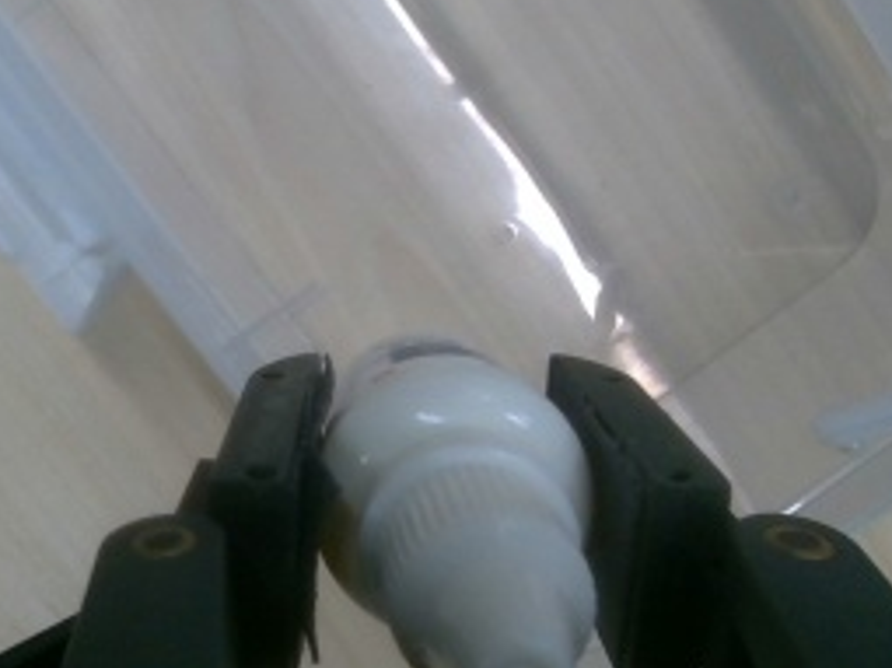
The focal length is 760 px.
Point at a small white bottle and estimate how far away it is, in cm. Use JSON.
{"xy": [452, 456], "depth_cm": 7.7}
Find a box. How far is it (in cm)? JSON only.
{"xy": [715, 166], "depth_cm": 23.9}
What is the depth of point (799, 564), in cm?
6.5
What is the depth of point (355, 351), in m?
0.244
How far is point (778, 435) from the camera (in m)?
0.252
